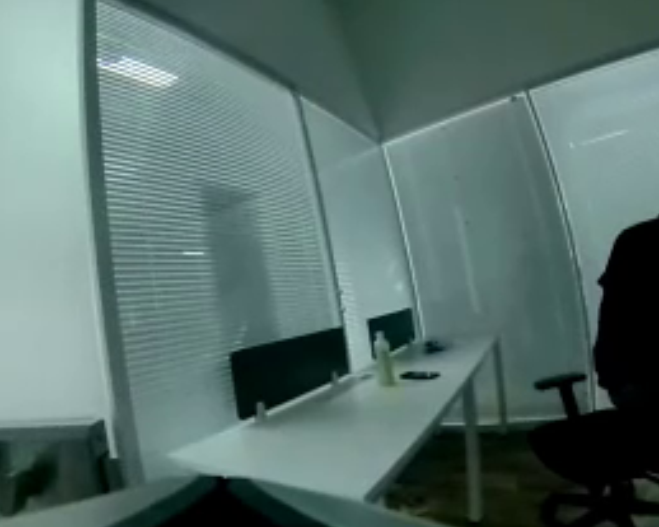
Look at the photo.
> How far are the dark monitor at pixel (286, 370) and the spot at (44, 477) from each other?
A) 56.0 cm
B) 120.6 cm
B
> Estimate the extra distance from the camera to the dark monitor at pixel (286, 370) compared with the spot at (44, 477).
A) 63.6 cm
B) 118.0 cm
B
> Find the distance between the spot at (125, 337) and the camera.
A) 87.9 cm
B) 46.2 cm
A
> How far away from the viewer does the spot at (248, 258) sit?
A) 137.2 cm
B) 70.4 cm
A
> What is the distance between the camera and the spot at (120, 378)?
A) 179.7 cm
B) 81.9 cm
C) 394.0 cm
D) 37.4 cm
B
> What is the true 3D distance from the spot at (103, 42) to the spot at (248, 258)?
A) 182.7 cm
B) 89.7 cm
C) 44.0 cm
B
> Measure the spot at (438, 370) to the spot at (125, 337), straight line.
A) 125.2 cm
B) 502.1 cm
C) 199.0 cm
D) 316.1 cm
A
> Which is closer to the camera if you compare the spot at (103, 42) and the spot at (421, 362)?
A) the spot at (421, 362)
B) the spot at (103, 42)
B
